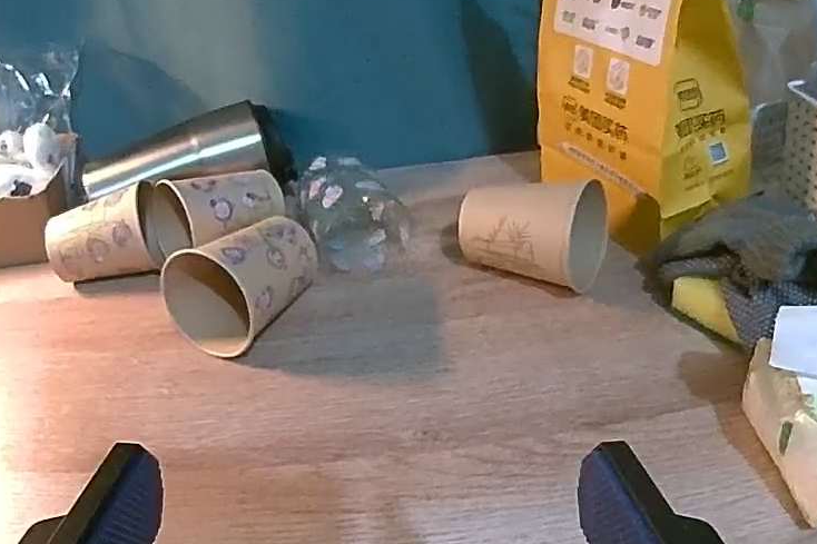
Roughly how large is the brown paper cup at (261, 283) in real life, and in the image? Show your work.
True size ≈ 10.6 cm
Edge pixels: (170, 317), (317, 264)
Apparent size = sqrt((317 - 170)^2 + (317 - 264)^2) = 156 px
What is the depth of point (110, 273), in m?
0.516
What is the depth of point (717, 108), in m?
0.414
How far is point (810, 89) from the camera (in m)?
0.401
